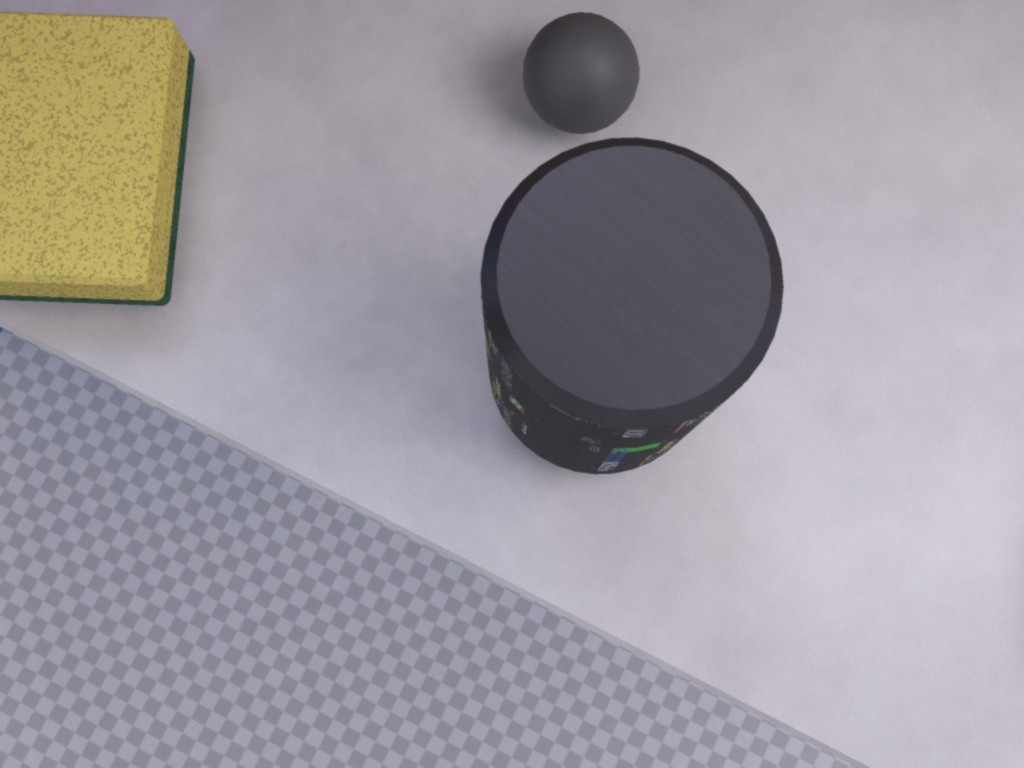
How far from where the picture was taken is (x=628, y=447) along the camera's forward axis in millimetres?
286

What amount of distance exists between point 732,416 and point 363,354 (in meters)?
0.127

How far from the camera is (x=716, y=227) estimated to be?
258 millimetres

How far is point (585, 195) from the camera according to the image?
259 millimetres

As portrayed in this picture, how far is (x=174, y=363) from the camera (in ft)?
1.193

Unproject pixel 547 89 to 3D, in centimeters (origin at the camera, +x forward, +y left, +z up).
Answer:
(34.9, -1.2, 9.7)

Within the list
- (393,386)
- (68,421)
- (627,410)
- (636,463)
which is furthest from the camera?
(68,421)

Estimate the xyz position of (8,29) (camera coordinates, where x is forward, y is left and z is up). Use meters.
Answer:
(0.357, 0.169, 0.119)

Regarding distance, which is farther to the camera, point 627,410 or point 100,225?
point 100,225

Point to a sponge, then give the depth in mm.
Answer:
(91,156), 349 mm

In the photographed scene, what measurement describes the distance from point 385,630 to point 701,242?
81.4cm

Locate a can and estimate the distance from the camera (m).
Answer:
(625, 301), 0.254 m

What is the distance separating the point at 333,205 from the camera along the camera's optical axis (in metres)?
0.375

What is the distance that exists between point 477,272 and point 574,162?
0.113 metres

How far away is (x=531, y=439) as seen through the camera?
1.081ft

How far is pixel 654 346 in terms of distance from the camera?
252 mm

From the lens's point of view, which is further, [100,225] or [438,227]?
[438,227]

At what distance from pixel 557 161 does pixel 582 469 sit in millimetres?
116

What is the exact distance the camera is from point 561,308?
0.254 m
